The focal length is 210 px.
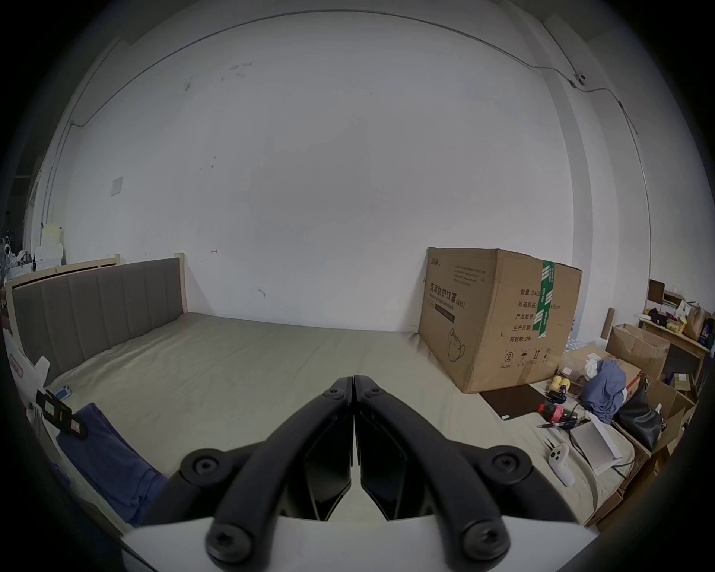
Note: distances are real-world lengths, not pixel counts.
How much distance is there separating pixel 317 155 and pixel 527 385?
1509mm

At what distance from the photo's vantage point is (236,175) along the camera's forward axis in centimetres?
101.2

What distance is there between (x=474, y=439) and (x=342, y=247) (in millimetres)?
1023

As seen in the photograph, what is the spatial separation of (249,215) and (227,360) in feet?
2.602

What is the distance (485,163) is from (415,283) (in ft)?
3.029

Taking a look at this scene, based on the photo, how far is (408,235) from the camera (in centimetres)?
112.4

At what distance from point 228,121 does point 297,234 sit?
3.153ft

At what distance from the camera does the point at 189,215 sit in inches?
40.60

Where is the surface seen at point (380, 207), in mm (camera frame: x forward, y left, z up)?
(1090, -124, 425)

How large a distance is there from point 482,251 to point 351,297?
73.1 cm

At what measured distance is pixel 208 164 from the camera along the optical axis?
98.0cm

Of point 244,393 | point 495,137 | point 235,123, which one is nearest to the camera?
point 244,393

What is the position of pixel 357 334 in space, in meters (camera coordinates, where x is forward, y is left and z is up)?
(1.109, 0.000, -0.253)

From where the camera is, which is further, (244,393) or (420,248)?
(420,248)

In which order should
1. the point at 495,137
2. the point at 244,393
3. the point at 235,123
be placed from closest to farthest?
the point at 244,393
the point at 235,123
the point at 495,137

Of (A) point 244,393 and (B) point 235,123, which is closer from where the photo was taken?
(A) point 244,393

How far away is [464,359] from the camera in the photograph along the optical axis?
669mm

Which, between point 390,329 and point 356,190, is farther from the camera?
point 390,329

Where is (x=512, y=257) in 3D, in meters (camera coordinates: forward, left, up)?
(0.540, -0.480, 0.090)

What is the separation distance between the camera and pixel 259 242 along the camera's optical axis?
109.4 centimetres

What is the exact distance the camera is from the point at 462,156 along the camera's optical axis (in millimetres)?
1035

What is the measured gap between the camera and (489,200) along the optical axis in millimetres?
1091

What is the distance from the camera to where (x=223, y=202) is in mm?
1036
